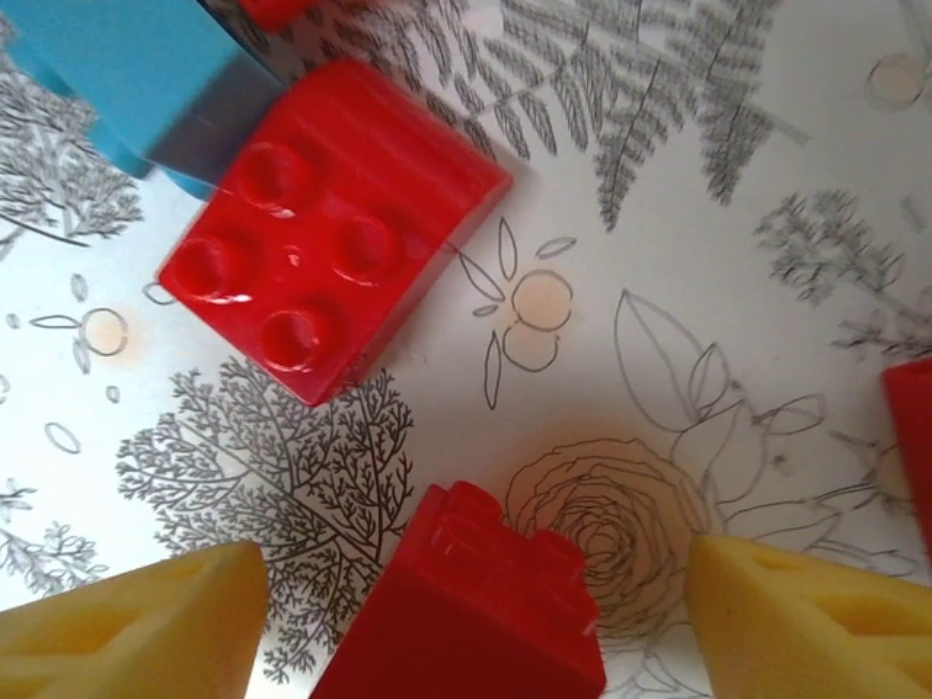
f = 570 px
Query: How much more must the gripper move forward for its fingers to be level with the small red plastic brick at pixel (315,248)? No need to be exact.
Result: 1 centimetre
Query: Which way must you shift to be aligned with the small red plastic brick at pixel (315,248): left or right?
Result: Left
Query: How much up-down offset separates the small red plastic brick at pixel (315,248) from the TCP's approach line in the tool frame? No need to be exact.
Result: 5 centimetres up
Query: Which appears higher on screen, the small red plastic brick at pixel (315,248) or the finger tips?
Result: The small red plastic brick at pixel (315,248)
